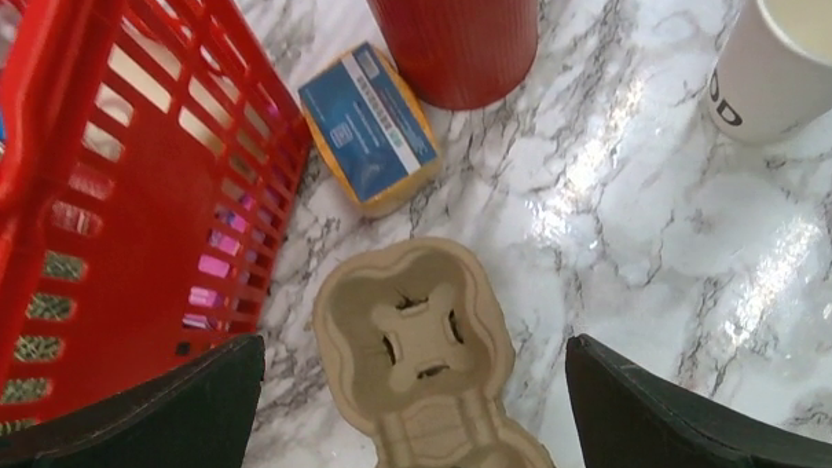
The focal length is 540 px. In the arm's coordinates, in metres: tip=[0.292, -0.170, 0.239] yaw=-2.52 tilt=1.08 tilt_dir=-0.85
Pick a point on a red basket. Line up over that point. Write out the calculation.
Red basket: at (146, 178)
Going straight down, the gripper lands at: (478, 364)
Offset right in the image ≈ -0.129 m
Offset up in the image ≈ 0.078 m
Image right, in the arm's axes = (cos(yaw), sin(yaw)) = (cos(-2.52), sin(-2.52)) = (-0.813, -0.582)
Image up, in the arm's axes = (-sin(yaw), cos(yaw)) = (0.582, -0.813)
Move = offset right · image right + offset up · image up = -0.129 · (-0.813, -0.582) + 0.078 · (0.582, -0.813) = (0.150, 0.012) m
Goal = tip + move = (0.292, -0.170) + (0.150, 0.012) = (0.442, -0.158) m
Length of the move = √(0.150² + 0.012²) = 0.150 m
Lined up before the move (within 0.02 m)? 0.150 ≥ 0.02, so no
